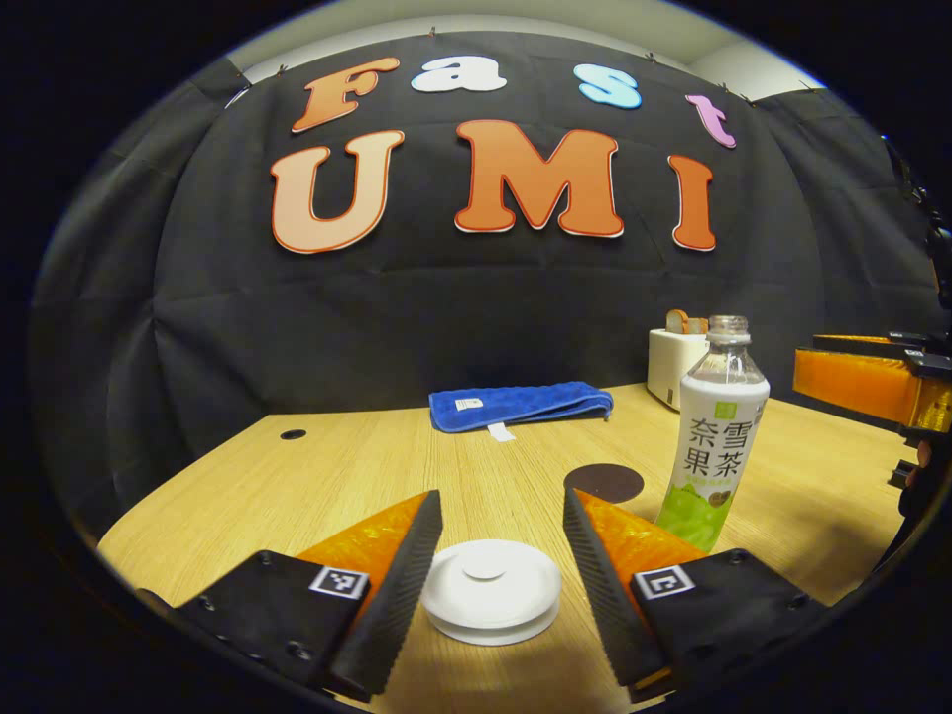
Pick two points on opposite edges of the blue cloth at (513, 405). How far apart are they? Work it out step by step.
Real span ≈ 35.5 cm
Edges: (430, 413), (611, 397)
Apparent span = √((611 - 430)² + (413 - 397)²) = 182 px
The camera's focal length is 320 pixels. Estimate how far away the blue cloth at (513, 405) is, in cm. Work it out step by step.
Depth = focal length · real span / apparent span = 320 · 35.5 / 182 = 62.4 cm
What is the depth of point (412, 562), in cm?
8.9
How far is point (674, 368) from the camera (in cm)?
54.3
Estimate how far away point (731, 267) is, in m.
0.613
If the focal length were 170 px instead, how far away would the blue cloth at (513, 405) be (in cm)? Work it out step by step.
Depth = focal length · real span / apparent span = 170 · 35.5 / 182 = 33.2 cm
